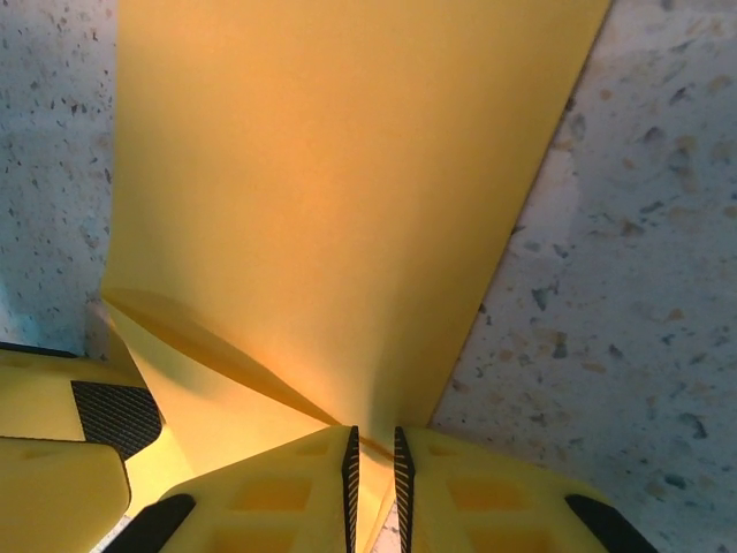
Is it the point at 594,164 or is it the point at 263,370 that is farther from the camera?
the point at 263,370

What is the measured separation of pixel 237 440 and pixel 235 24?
0.10 meters

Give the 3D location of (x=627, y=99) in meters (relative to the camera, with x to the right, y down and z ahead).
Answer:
(0.035, -0.025, 0.060)

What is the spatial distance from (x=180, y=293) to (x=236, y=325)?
1.9 cm

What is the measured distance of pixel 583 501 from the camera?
6.0cm

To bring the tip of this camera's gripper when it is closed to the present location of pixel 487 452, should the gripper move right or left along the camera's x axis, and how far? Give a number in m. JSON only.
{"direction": "right", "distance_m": 0.018}

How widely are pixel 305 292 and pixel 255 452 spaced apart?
4.9 cm

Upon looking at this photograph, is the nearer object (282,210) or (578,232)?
(578,232)

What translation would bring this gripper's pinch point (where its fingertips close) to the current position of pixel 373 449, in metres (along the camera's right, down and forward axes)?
(-0.001, 0.002, 0.005)

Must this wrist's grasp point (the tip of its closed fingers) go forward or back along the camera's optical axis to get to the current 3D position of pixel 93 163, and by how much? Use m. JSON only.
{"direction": "forward", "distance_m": 0.023}

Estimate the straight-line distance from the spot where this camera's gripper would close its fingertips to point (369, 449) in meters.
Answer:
0.006

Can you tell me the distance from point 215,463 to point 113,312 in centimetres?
5.1

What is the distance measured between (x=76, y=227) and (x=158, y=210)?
0.04 meters

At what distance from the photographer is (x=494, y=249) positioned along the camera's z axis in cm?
7.4

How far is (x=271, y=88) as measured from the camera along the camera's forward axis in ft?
0.28

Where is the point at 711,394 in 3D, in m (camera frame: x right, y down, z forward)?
(0.050, 0.017, 0.065)

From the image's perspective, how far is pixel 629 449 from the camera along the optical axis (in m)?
0.07

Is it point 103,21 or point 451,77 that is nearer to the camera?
point 451,77

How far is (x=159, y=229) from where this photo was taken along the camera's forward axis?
11.1 cm

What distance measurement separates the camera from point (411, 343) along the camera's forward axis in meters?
0.09

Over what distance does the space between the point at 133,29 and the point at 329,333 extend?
0.08 metres

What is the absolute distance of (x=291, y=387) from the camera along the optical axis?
0.10m

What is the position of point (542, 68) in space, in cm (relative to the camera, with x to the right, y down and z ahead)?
(2.5, -3.0, 6.4)

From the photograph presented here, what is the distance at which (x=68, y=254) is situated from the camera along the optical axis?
0.13m

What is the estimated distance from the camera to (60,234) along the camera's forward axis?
132 mm
